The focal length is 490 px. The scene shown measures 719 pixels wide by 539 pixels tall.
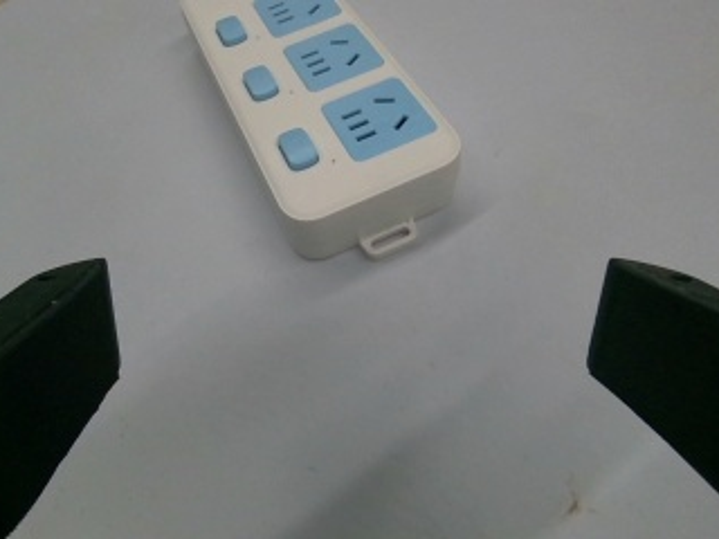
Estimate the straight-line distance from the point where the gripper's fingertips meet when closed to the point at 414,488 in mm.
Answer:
72

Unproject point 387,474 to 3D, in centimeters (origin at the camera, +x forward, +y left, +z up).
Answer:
(15.2, -0.8, -6.4)

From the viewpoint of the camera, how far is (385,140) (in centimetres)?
18.0

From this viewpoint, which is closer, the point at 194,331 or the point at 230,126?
the point at 194,331

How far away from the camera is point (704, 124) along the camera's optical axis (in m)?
0.214

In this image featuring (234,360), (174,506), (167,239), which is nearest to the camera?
(174,506)

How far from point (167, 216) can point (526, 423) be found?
161 millimetres

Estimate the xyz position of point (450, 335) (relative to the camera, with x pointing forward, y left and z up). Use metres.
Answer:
(0.173, -0.031, -0.023)

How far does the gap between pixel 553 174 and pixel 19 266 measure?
0.752 feet

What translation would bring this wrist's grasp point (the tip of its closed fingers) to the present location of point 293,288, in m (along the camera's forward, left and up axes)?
(0.072, 0.026, -0.001)

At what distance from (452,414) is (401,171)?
84mm

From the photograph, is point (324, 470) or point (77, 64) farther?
point (77, 64)

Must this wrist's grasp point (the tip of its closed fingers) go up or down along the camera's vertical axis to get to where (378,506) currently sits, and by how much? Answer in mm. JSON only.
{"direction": "down", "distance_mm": 65}

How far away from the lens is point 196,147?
225 mm

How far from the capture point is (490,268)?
186mm

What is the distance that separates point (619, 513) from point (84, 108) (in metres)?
0.286

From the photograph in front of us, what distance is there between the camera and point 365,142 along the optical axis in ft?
0.593

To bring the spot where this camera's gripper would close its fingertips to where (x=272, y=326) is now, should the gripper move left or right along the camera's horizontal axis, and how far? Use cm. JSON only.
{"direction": "left", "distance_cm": 3.2}

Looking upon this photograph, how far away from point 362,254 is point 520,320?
0.201ft

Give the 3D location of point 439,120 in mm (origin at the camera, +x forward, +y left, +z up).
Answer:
(185, -29, 56)

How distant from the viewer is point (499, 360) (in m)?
0.168

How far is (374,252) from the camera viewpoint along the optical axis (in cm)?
18.5

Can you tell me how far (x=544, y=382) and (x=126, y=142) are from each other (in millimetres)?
211

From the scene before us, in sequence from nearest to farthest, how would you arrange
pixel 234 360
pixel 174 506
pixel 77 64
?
pixel 174 506 < pixel 234 360 < pixel 77 64

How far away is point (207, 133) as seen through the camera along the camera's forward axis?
229mm

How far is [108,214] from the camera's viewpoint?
0.208 meters

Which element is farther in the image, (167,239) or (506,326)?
(167,239)
